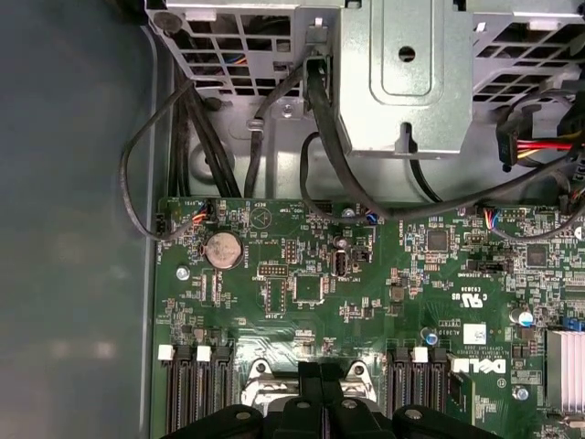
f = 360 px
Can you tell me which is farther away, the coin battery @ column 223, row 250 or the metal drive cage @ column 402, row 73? The coin battery
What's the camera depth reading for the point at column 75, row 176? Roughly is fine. 13 centimetres
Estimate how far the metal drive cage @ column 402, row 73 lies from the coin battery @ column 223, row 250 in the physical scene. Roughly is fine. 13 centimetres
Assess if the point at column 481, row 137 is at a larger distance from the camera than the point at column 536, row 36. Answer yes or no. Yes
